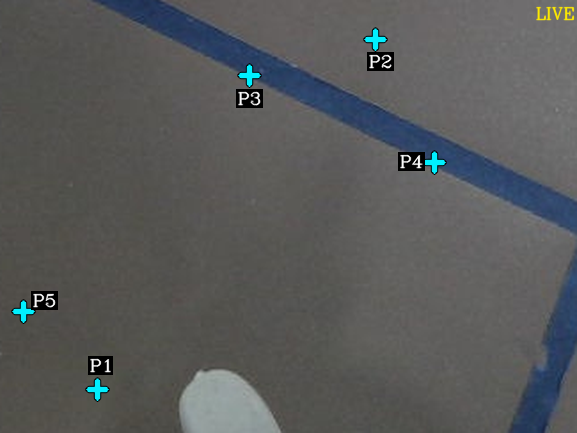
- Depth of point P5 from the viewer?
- 23.1 cm
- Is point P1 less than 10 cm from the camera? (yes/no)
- no
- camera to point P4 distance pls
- 25.6 cm
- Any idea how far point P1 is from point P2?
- 13.6 cm
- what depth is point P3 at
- 25.4 cm
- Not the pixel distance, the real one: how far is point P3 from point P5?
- 9.7 cm
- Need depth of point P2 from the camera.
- 26.2 cm
